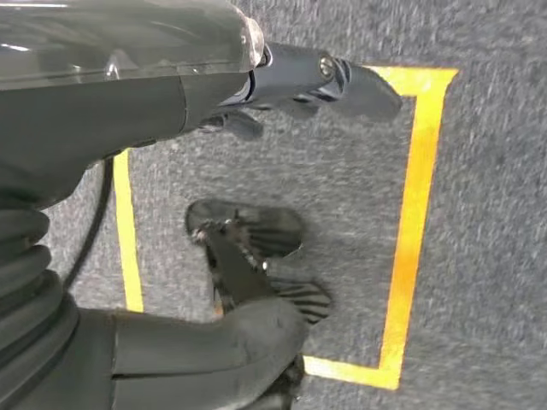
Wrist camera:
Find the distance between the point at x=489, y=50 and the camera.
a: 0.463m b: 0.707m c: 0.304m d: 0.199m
d
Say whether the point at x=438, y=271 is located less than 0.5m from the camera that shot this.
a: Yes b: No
a
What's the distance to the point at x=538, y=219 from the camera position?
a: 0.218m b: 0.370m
a
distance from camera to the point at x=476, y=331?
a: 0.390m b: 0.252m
b
